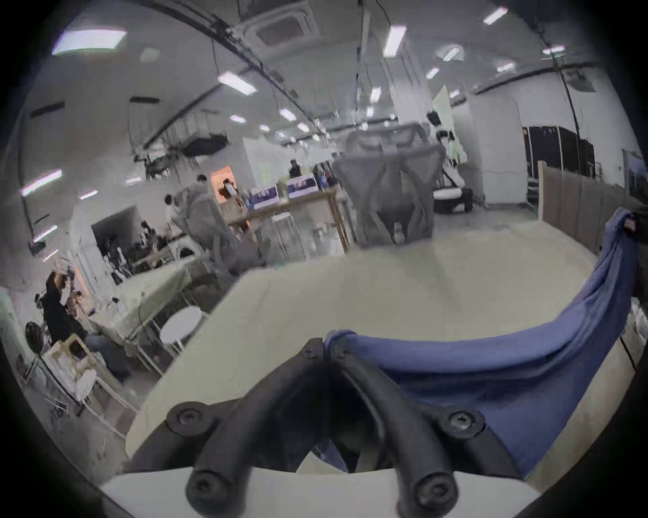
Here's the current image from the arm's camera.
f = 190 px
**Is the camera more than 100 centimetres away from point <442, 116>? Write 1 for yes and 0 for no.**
1

